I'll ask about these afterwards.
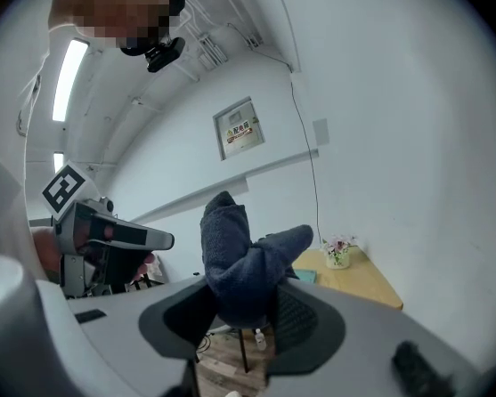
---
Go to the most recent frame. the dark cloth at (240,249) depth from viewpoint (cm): 10
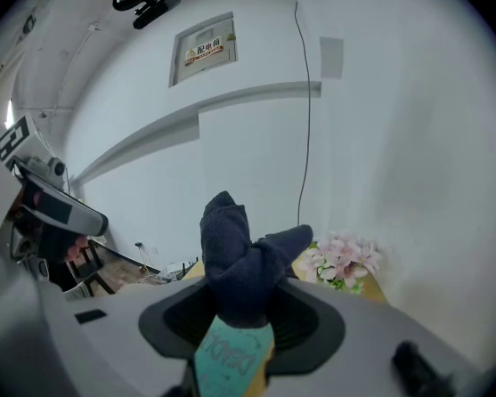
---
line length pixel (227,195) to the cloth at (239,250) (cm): 5
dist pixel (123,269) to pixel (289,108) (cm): 257
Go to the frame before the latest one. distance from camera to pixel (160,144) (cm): 181
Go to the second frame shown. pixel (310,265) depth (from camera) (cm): 26
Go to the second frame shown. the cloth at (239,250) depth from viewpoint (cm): 10
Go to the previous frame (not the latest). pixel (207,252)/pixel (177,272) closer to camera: pixel (207,252)
